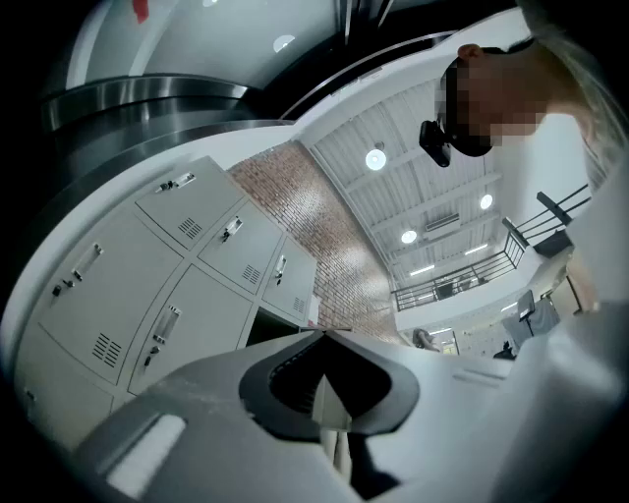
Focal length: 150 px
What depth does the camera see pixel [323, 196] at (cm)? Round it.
Its depth is about 284 centimeters.
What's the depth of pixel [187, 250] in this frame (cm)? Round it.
Around 40 centimeters.
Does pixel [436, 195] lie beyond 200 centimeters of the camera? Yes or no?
yes
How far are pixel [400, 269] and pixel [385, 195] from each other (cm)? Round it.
roughly 295 centimeters
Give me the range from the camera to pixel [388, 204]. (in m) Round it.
Close to 4.10 meters.
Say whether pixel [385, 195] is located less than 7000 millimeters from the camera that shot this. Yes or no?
yes
